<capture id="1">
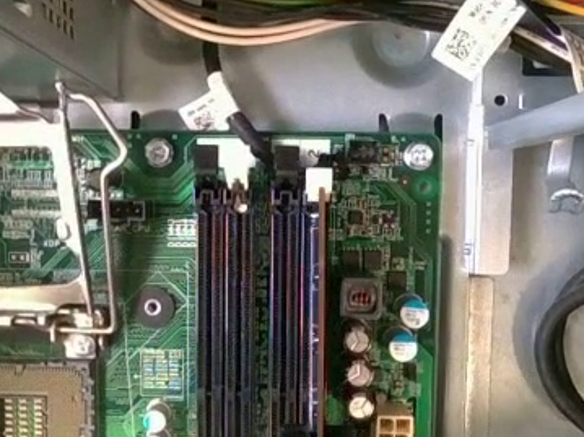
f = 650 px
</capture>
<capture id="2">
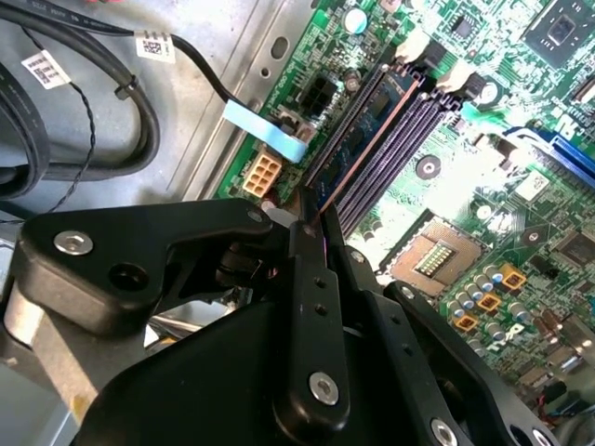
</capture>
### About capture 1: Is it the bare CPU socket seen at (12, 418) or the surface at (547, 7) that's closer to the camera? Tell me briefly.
The nearer one is the surface at (547, 7).

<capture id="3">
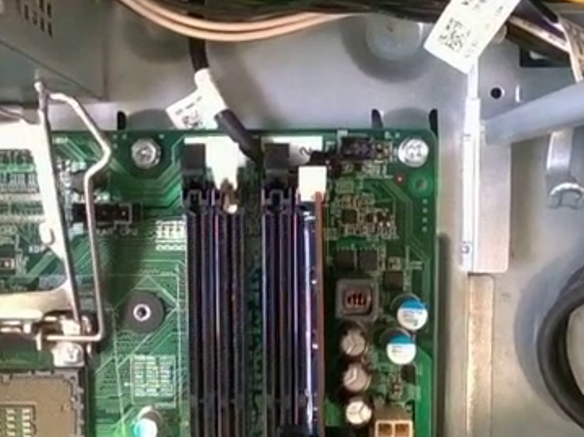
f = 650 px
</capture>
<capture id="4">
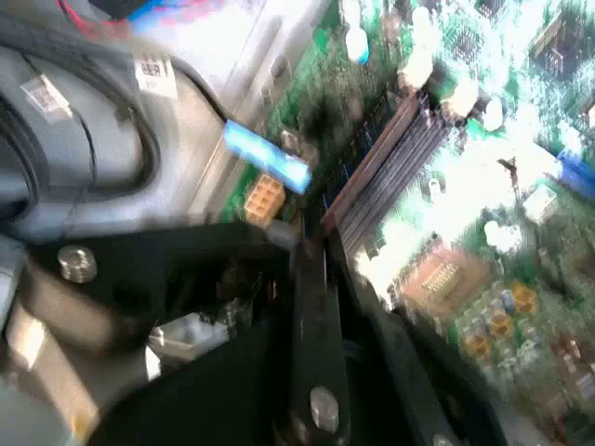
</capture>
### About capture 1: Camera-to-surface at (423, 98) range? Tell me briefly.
19.1 cm.

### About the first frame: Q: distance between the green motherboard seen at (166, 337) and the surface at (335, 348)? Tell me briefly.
Estimated: 4.8 cm.

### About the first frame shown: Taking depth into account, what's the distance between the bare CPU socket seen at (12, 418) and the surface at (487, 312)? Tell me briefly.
14.4 cm or so.

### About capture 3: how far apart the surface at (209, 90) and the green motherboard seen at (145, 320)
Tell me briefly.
Around 6.5 cm, point to point.

